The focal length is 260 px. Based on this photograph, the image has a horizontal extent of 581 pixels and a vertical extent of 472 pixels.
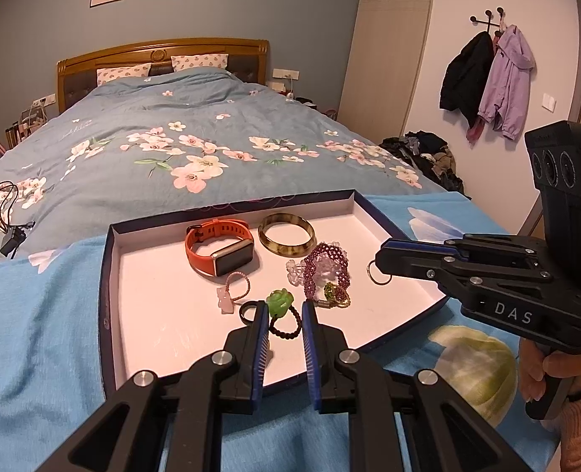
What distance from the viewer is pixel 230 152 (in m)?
0.621

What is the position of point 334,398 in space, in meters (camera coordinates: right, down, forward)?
(0.013, 0.048, 0.065)

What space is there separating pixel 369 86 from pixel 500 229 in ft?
6.868

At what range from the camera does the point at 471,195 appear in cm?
137.0

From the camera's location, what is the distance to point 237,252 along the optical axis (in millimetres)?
222

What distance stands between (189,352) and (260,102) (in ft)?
4.584

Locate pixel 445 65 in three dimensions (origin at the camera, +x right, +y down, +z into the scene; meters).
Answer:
(1.083, -1.187, 1.263)

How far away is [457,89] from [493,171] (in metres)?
0.543

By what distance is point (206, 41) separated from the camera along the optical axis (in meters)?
1.526

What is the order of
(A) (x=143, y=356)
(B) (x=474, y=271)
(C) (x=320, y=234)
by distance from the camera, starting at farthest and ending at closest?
(C) (x=320, y=234), (A) (x=143, y=356), (B) (x=474, y=271)

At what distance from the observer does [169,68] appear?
1479 mm

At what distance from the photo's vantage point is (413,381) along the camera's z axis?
6.5 cm

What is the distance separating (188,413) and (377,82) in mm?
2440

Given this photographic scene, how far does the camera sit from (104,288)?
0.160 m

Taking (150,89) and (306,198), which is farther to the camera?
(150,89)

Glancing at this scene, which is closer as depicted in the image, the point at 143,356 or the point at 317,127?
the point at 143,356

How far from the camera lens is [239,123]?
0.932 meters
